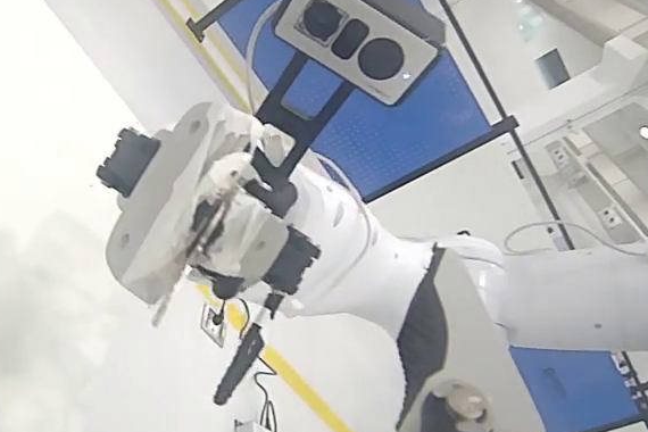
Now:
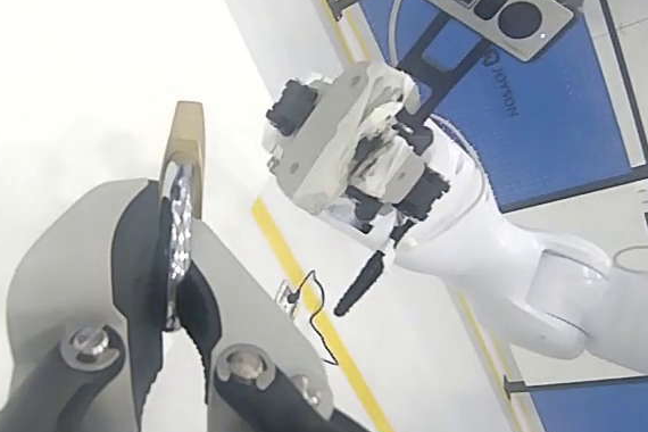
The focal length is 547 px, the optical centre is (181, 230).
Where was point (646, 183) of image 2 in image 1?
[506, 137]
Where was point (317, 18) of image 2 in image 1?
[180, 41]
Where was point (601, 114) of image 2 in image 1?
[454, 84]
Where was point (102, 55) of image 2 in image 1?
out of view
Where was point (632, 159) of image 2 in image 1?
[490, 118]
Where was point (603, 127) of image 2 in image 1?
[458, 96]
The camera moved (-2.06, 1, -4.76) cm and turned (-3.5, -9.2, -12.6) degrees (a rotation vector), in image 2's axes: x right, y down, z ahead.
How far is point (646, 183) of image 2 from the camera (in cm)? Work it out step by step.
In image 1: (506, 137)
Lens distortion: too large to triangulate
Estimated depth ≈ 291.2 cm
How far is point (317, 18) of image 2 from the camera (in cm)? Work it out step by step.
In image 1: (180, 41)
Lens distortion: small
Corrected for the turn = (180, 41) rotated by (3.5, 9.2, 12.6) degrees = (316, 13)
Shift in y = 13 - 18 = -5 px, too small to triangulate
Estimated depth ≈ 296.3 cm
